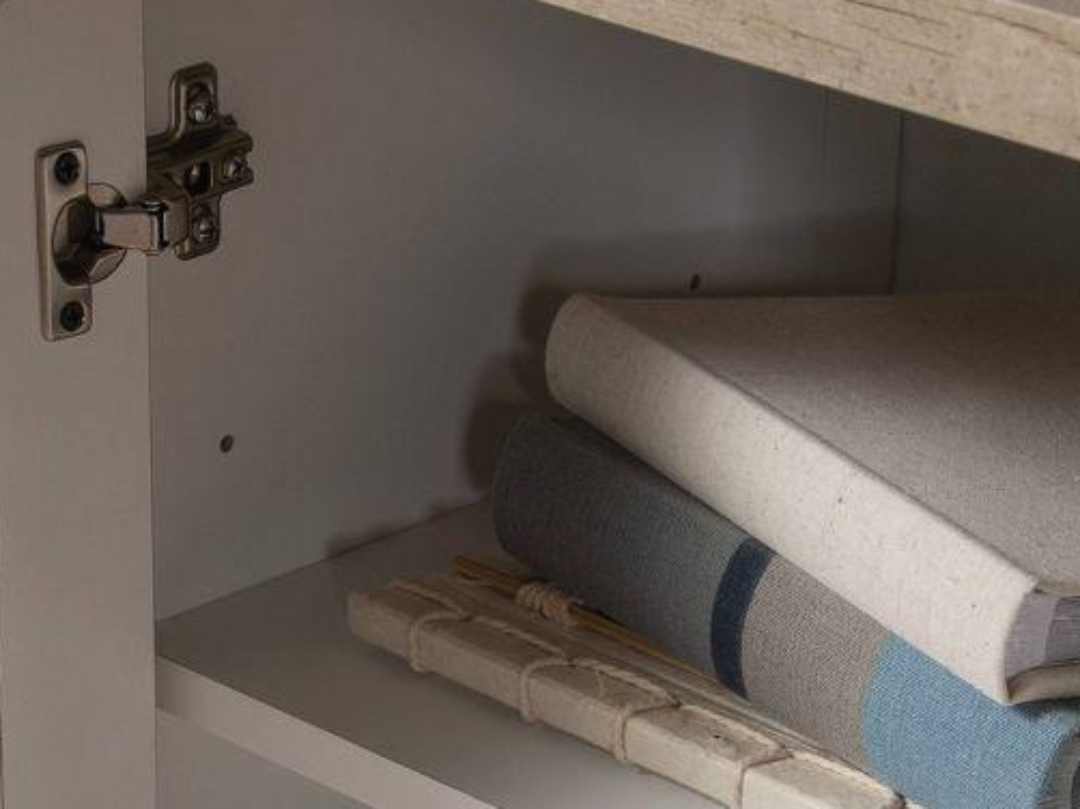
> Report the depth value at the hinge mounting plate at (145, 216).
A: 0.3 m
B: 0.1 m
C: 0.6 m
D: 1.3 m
D
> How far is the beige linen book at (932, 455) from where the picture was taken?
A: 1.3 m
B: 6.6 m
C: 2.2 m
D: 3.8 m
A
